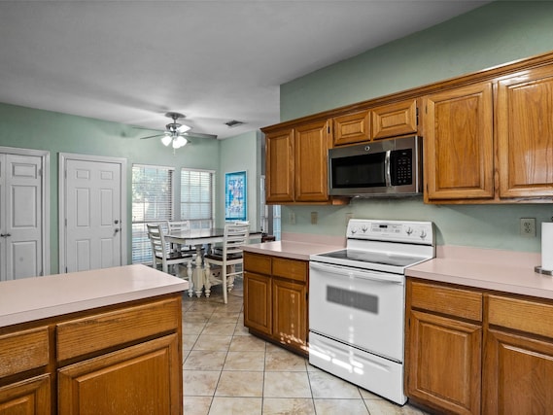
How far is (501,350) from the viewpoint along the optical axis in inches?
65.7

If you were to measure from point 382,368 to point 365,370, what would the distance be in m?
0.13

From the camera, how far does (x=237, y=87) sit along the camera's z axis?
3.76m

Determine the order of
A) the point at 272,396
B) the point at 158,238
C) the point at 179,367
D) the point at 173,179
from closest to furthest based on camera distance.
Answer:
1. the point at 179,367
2. the point at 272,396
3. the point at 158,238
4. the point at 173,179

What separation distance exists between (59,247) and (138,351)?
4.09 metres

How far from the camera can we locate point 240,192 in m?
6.27

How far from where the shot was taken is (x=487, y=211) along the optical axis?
2.21 metres

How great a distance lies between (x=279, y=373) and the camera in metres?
2.40

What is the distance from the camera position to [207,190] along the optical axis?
21.4 feet

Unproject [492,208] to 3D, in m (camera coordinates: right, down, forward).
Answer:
(1.42, 0.01, 2.20)

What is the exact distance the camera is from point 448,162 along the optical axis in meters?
2.14

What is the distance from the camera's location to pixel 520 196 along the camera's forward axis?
6.17ft

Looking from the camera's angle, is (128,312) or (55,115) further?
(55,115)

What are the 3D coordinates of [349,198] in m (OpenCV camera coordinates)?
(0.66, -0.08, 2.96)

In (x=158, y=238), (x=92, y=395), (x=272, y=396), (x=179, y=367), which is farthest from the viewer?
(x=158, y=238)

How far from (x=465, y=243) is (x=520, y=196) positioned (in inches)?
20.6

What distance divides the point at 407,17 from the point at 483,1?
1.51 feet

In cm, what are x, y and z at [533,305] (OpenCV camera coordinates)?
(121, 46, 157)

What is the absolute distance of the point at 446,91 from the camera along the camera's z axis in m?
2.14

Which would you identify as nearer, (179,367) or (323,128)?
(179,367)

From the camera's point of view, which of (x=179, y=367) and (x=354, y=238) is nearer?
(x=179, y=367)

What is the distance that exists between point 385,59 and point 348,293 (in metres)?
1.96

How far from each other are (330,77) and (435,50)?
0.96 metres
